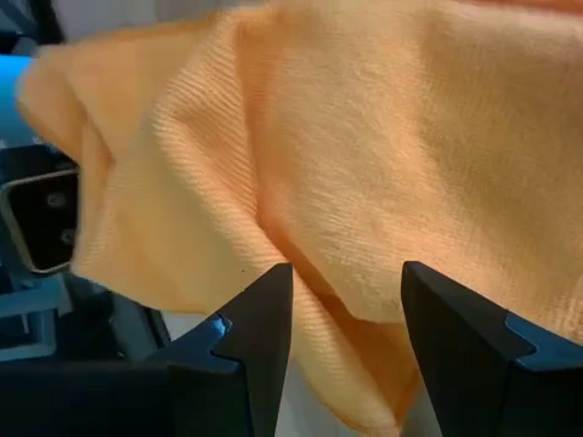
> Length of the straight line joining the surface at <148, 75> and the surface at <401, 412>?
Approximately 168 mm
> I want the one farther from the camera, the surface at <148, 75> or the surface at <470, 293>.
The surface at <148, 75>
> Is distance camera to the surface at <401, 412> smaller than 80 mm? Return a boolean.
False
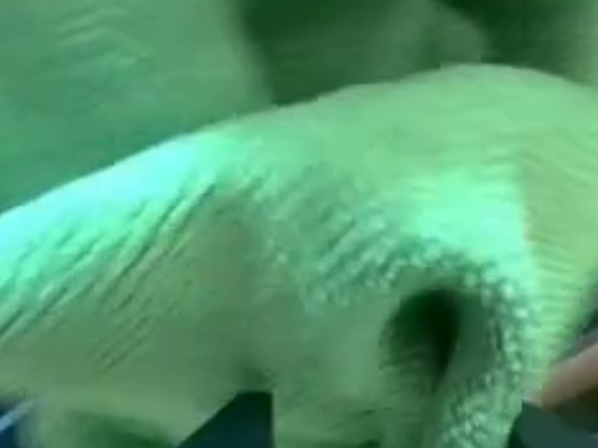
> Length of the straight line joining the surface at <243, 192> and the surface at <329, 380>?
Approximately 25 mm
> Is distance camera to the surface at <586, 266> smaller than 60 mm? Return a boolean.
False
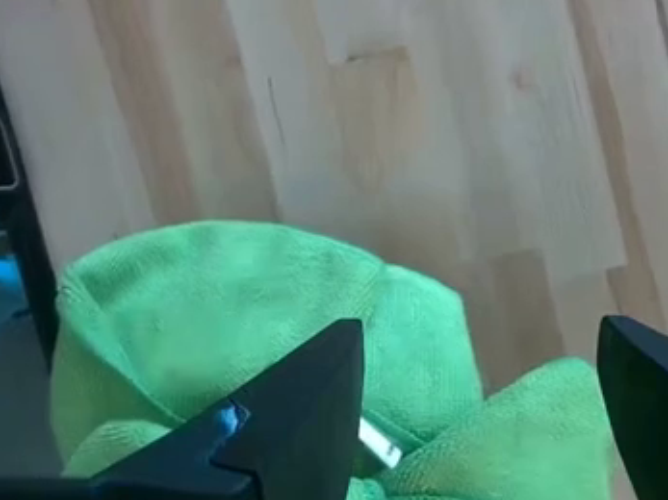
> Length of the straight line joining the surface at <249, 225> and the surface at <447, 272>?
Approximately 108 mm
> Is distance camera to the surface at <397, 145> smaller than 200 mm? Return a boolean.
False
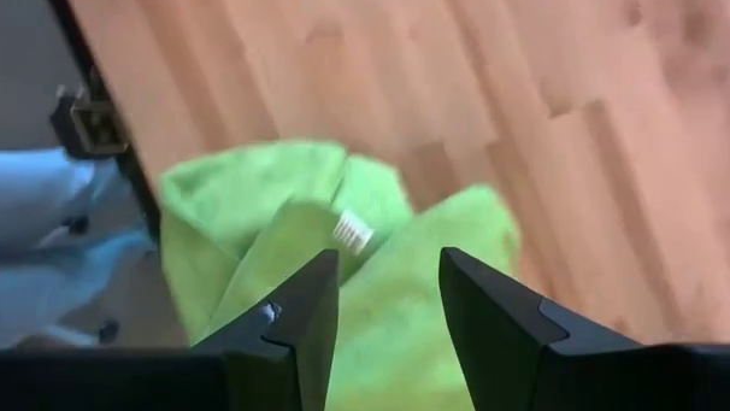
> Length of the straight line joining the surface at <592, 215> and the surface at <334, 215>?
Approximately 229 mm
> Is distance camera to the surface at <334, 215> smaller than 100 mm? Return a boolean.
False
